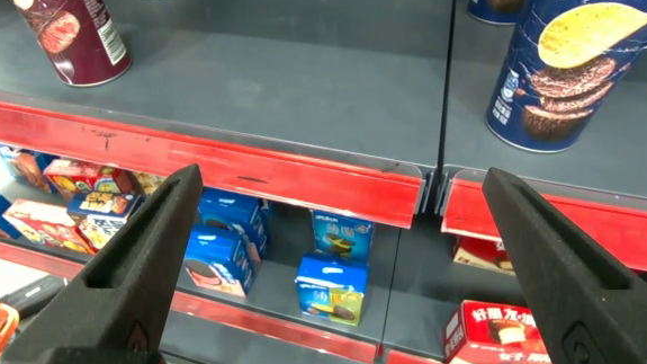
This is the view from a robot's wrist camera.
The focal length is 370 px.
The distance from the camera to the surface at (56, 234) is 571 millimeters.
The estimated depth of the surface at (90, 47) from the camera is 318 millimeters.
The distance from the camera to the surface at (95, 326) is 66 millimeters.
Of the surface at (332, 152) and the surface at (580, 16), the camera is farther from the surface at (332, 152).
A straight line from the surface at (56, 234) to the surface at (580, 16) would be 692 millimeters long.
